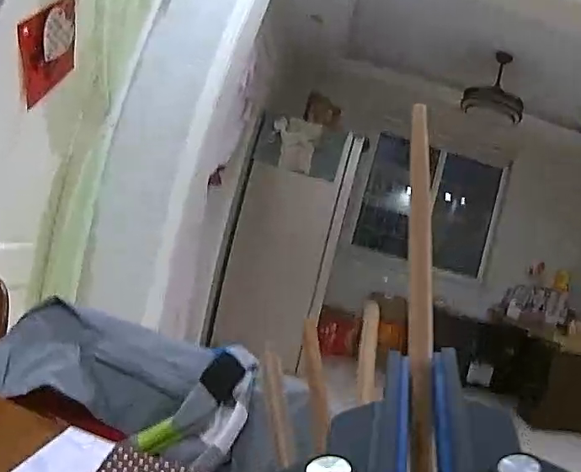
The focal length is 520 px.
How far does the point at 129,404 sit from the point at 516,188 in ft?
14.743

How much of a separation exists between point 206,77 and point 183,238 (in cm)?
68.8

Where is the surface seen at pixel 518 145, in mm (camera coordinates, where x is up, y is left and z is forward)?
(855, -2084, 4404)

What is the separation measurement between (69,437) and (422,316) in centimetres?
44.9

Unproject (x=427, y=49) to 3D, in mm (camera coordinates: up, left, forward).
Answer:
(1448, -1006, 3703)

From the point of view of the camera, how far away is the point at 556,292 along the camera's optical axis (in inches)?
162.35

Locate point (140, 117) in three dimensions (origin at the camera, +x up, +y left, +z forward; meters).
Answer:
(0.486, 0.650, 2.086)

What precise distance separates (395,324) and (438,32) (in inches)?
95.23

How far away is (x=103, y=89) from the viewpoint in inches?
76.22

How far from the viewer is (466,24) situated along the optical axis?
122.70 inches

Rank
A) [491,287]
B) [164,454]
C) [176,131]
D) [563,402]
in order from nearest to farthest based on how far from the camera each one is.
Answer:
[164,454] → [176,131] → [563,402] → [491,287]

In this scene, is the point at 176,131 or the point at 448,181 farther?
the point at 448,181

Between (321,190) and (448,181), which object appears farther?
(448,181)

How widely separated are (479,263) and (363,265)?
1.060 meters

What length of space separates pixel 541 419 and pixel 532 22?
2.660 metres

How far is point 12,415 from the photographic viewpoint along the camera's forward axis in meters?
0.450

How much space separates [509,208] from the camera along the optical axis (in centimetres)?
441.0

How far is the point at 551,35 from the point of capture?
111.49 inches

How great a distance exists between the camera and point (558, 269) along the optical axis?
4314 millimetres

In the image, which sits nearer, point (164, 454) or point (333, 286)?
point (164, 454)

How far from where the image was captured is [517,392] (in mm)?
3667

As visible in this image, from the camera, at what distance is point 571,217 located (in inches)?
169.83

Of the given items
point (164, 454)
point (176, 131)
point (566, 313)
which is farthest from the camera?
point (566, 313)
